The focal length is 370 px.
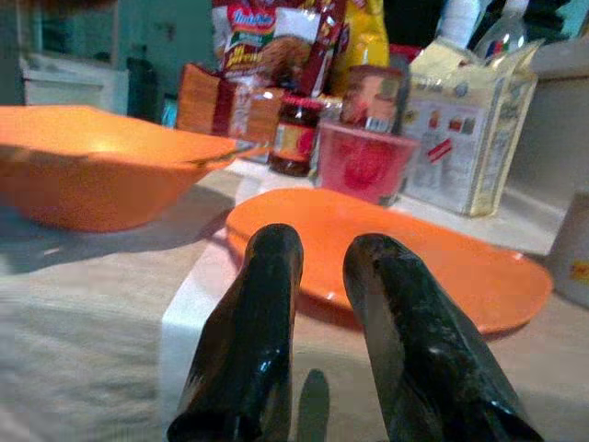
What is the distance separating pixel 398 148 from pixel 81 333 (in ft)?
1.187

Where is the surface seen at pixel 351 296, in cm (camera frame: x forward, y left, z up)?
(9.9, -1.5, -2.2)

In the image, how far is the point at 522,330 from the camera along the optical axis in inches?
8.75

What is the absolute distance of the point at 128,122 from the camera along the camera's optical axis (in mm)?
341

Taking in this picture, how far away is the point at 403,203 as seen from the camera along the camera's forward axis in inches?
20.60

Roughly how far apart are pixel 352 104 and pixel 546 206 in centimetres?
29.7

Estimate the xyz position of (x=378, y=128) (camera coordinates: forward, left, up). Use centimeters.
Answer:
(47.9, -10.8, 11.2)

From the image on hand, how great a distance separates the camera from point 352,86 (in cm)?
50.4

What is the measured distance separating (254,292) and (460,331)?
0.037 m

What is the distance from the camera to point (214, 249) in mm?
248

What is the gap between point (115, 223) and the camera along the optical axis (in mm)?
232

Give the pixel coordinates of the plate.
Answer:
(433,257)

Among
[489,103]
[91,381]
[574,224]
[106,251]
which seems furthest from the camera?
[489,103]

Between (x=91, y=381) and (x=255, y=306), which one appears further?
(x=91, y=381)

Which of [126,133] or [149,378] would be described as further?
[126,133]

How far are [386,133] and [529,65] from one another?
184mm

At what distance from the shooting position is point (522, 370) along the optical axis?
0.606 feet

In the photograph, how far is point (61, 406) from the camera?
18.3cm
